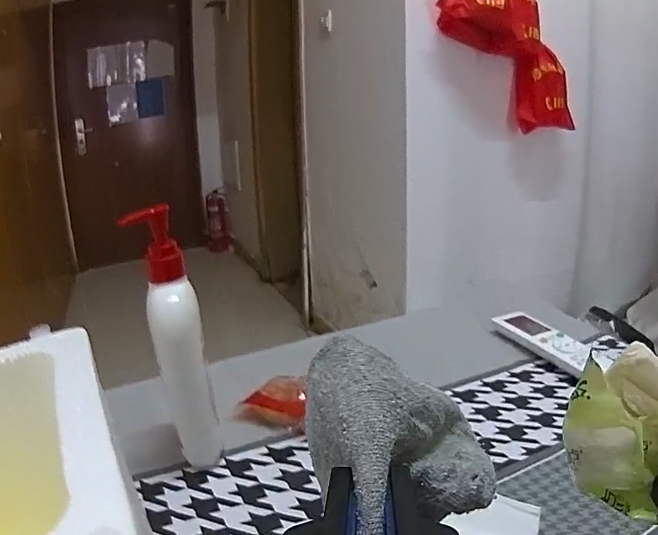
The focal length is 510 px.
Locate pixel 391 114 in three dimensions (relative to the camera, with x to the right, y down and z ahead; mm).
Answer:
(175, -452, 1442)

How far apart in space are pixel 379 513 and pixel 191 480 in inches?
11.94

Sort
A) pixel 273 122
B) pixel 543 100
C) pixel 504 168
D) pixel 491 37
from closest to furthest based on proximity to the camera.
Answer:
pixel 491 37
pixel 543 100
pixel 504 168
pixel 273 122

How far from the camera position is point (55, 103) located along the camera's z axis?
3182 mm

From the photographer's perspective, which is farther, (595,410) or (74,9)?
(74,9)

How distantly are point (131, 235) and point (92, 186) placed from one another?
0.488m

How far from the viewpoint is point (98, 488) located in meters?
0.128

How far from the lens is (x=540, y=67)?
1381 mm

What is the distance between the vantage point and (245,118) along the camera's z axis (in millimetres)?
2914

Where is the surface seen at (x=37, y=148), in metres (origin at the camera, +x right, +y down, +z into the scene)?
(-1.651, -0.734, 2.522)

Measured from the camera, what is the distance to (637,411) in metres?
0.131

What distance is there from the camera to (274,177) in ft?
9.248

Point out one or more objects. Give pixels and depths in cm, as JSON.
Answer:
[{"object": "grey knitted cloth", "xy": [385, 428], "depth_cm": 12.0}, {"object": "red snack packet", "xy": [278, 399], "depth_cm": 42.3}, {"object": "pump bottle", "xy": [182, 370], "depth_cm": 34.5}]

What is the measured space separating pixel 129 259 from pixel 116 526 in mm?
3871

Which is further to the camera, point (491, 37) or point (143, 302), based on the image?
point (143, 302)

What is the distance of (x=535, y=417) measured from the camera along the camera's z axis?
40.4cm

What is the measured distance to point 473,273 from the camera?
1.602m

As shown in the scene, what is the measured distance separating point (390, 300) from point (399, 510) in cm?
154.4
